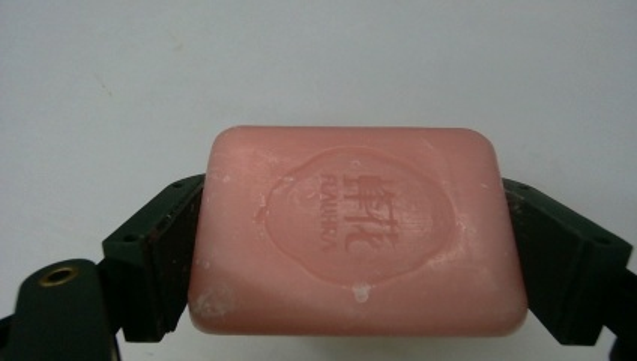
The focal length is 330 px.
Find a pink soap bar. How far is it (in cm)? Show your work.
Position in the image: (356, 244)
Edges: (199, 229), (512, 233)
Size in the image = √((512 − 199)² + (233 − 229)²) = 313 px
Physical size ≈ 7.4 cm
Depth = focal length × physical size ÷ size in the image = 330 × 7.4 ÷ 313 = 7.8 cm
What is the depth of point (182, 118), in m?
0.255
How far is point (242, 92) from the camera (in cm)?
25.6
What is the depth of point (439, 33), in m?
0.251
